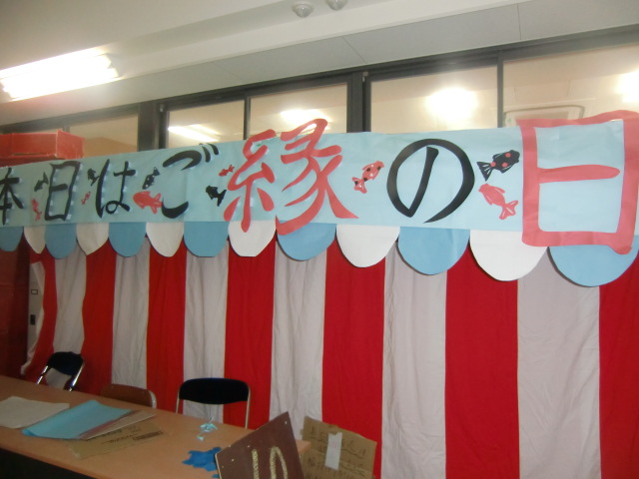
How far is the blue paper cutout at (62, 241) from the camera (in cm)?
376.3
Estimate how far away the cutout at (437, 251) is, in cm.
250.5
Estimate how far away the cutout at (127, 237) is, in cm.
345.3
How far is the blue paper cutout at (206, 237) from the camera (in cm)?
314.7
